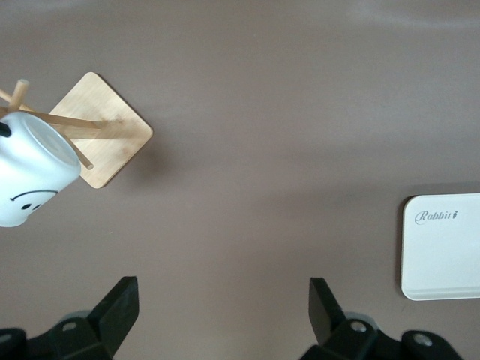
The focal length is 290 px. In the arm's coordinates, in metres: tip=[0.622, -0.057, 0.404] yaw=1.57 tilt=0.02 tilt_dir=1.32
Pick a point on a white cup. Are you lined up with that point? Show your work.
White cup: at (39, 163)
Where the gripper would land: (233, 195)
Offset right in the image ≈ -0.181 m
Offset up in the image ≈ 0.074 m
Image right, in the arm's axes = (cos(yaw), sin(yaw)) = (cos(1.57), sin(1.57)) = (0.001, 1.000)
Image up, in the arm's axes = (-sin(yaw), cos(yaw)) = (-1.000, 0.001)
Move = offset right × image right + offset up × image up = -0.181 × (0.001, 1.000) + 0.074 × (-1.000, 0.001) = (-0.074, -0.181) m
New position = tip + move = (0.622, -0.057) + (-0.074, -0.181) = (0.548, -0.238) m
Length of the move = √((-0.074)² + (-0.181)²) = 0.196 m
Lined up (within 0.02 m)? 0.196 ≥ 0.02, so no
